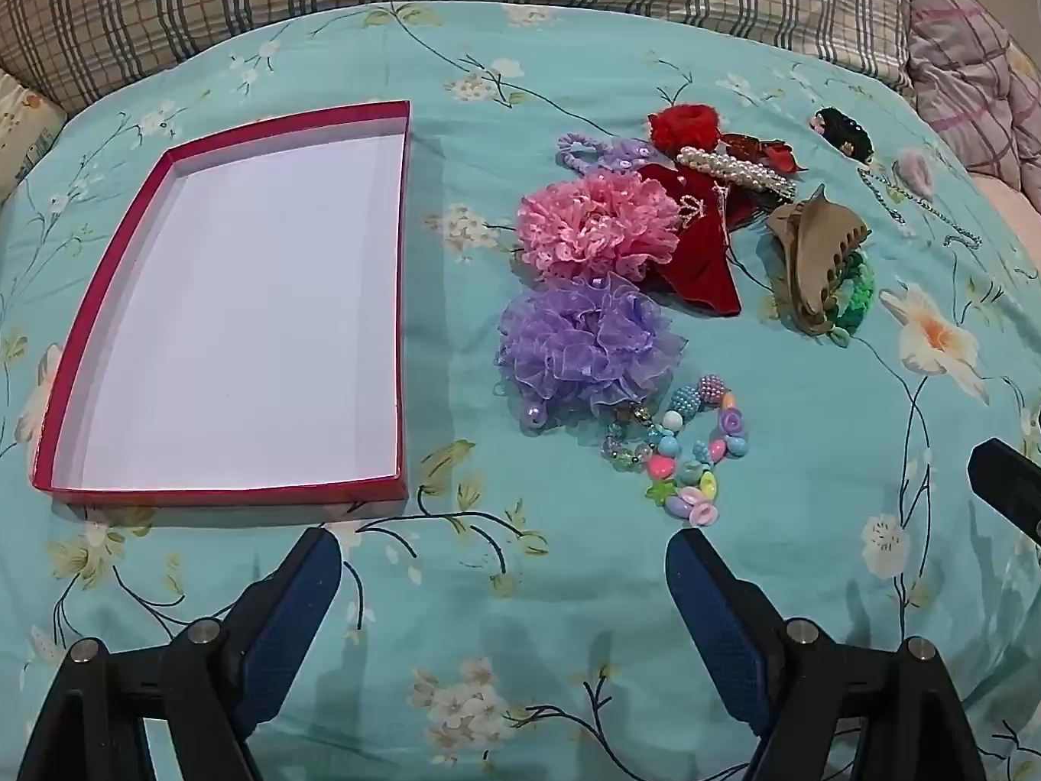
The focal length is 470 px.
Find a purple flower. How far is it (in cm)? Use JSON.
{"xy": [582, 341], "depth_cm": 19.9}
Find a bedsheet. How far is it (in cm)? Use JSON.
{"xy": [505, 714], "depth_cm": 15.3}
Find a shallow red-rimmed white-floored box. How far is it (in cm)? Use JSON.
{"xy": [228, 365], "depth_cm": 21.8}
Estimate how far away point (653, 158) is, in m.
0.294
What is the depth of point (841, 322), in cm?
21.5
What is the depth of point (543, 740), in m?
0.149
